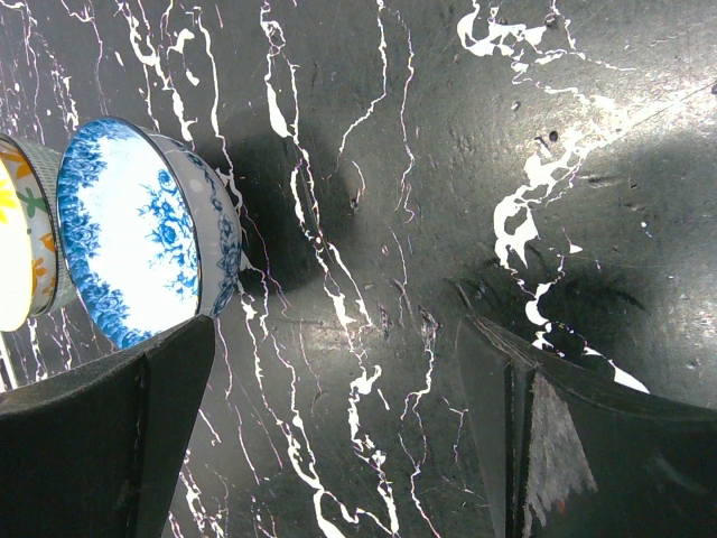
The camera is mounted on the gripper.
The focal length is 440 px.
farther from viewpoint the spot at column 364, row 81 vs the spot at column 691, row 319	The spot at column 364, row 81
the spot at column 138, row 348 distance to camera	10.5 centimetres
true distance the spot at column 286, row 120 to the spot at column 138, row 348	14.1 centimetres
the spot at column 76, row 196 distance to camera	23.4 centimetres
